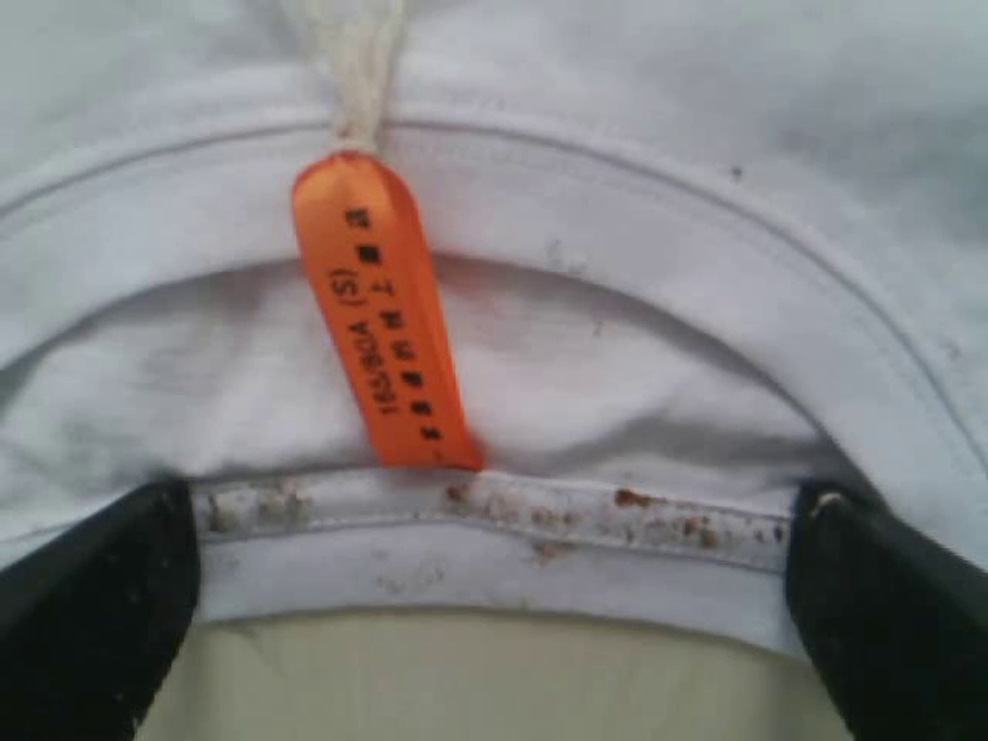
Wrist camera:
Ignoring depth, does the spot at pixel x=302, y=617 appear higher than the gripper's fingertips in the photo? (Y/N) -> N
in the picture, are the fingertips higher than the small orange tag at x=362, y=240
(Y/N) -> N
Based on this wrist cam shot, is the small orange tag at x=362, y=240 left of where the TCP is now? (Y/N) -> Y
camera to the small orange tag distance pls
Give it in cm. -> 8.6 cm
